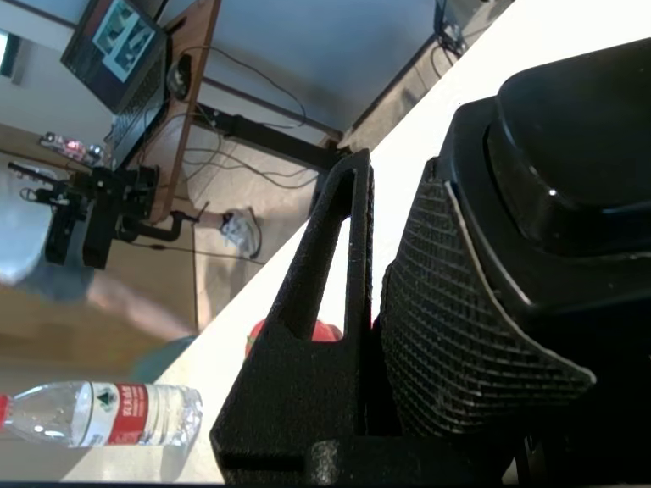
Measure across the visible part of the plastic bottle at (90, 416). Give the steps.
Real size ≈ 6.3 cm
Opposite edges: (90, 382), (90, 446)
Size in the image = 446 - 382 = 64 px
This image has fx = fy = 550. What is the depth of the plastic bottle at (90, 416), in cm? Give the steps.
Depth = focal length · real size / size in the image = 550 · 6.3 / 64 = 54.1 cm
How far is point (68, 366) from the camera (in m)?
2.178
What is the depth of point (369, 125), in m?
1.965
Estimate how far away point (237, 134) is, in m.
1.461
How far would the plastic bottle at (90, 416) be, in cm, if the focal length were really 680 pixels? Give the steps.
Depth = focal length · real size / size in the image = 680 · 6.3 / 64 = 66.9 cm
